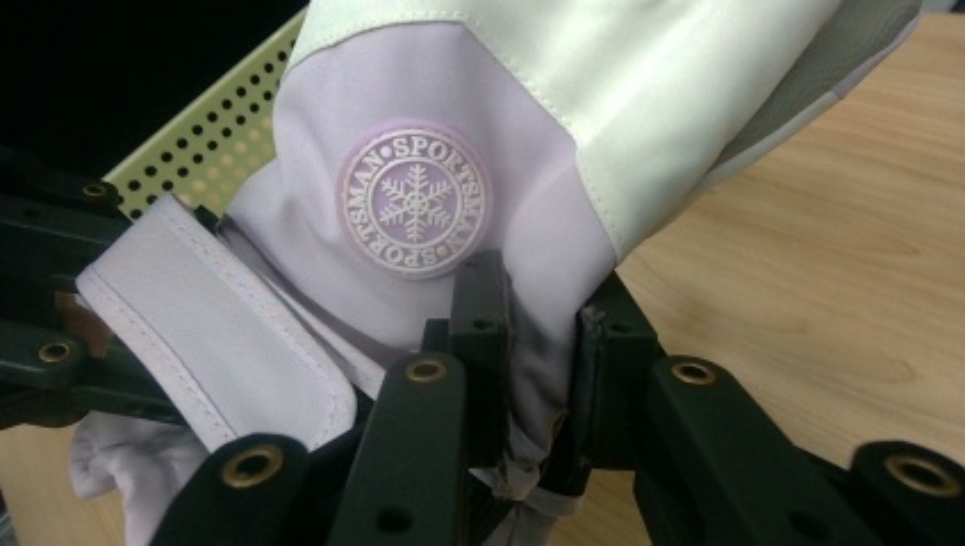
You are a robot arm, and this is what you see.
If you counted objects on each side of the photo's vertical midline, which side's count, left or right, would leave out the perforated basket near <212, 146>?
Right
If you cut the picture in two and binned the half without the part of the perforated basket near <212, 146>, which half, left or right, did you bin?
Right
